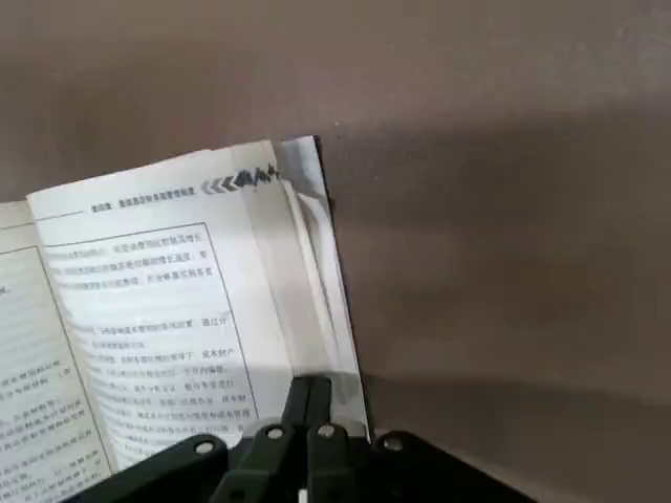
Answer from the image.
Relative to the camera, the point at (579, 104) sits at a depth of 3.7 inches.
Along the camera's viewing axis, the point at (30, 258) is 6.9 inches out.
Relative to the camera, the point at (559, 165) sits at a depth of 4.0 inches.
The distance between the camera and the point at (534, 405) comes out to 4.7 inches.
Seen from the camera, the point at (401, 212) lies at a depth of 4.9 inches.
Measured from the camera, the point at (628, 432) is 4.3 inches away.
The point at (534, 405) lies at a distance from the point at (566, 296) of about 1.4 inches.
